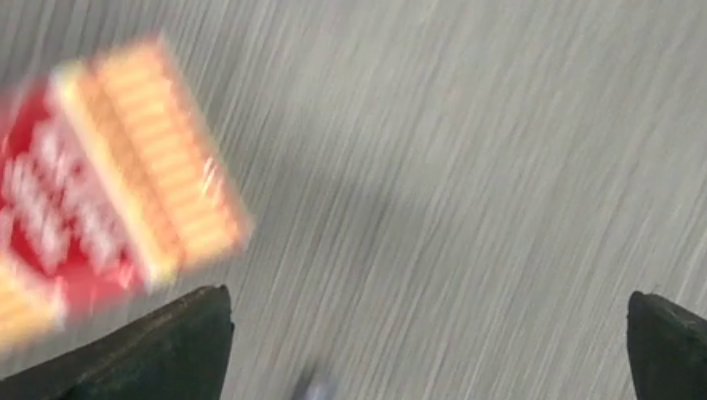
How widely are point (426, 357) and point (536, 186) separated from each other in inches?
3.05

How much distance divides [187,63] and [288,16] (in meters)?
0.035

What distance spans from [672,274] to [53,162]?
231 millimetres

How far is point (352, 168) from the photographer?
24.3 centimetres

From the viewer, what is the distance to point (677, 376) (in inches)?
4.32

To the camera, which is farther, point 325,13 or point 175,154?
point 325,13

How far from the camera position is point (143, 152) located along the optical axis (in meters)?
0.211

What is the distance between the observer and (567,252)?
263 millimetres

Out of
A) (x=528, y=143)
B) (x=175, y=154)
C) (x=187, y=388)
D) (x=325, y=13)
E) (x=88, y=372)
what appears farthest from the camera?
(x=528, y=143)

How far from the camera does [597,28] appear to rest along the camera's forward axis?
0.818 ft

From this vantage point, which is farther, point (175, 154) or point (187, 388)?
point (175, 154)

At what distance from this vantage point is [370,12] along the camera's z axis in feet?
0.771

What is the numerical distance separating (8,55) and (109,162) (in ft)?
0.152

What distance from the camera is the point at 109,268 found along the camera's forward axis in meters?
0.215

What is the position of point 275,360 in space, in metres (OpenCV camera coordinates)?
(-0.027, 0.058, 0.251)

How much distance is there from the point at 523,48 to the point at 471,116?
0.102 feet

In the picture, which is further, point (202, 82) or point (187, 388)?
point (202, 82)

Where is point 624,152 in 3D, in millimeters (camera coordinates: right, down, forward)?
(106, -19, 260)

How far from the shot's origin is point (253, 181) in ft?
0.782

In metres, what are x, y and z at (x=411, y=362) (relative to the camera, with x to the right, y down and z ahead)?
(0.023, 0.062, 0.260)

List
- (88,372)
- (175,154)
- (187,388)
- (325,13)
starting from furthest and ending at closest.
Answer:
(325,13) > (175,154) > (187,388) > (88,372)

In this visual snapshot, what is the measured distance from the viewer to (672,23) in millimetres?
254

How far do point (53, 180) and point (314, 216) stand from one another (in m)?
0.081
